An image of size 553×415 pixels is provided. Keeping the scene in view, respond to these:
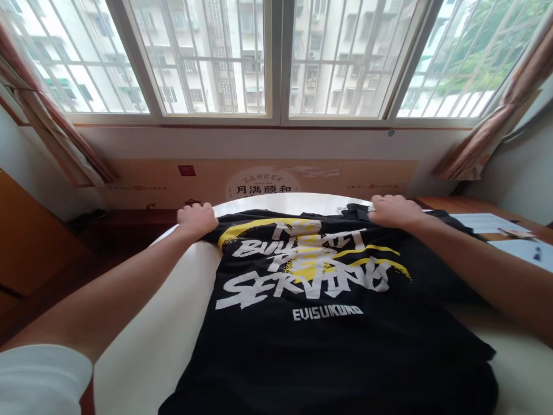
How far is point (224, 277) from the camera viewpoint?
346mm

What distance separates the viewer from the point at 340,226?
456mm

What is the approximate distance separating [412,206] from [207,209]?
430 millimetres

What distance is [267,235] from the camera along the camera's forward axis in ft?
1.535

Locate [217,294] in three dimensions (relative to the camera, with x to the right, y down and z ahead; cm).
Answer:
(-10.0, 19.7, 31.2)

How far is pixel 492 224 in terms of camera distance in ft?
3.128

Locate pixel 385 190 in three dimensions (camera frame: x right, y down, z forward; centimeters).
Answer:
(92.8, -18.9, 157.3)

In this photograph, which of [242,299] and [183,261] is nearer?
[242,299]

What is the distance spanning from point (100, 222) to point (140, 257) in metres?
1.683

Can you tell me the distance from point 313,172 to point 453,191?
3.763 ft

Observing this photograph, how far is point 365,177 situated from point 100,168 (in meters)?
1.859

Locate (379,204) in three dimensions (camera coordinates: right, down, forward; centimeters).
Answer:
(21.5, -0.9, 38.7)

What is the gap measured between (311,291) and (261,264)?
115 mm

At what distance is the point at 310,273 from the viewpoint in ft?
1.197

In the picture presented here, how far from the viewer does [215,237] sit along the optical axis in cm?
45.4

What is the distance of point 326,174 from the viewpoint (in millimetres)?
1413

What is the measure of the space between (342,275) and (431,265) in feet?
0.499

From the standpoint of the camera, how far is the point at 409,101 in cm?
159.4

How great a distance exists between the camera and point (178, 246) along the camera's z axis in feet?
1.028
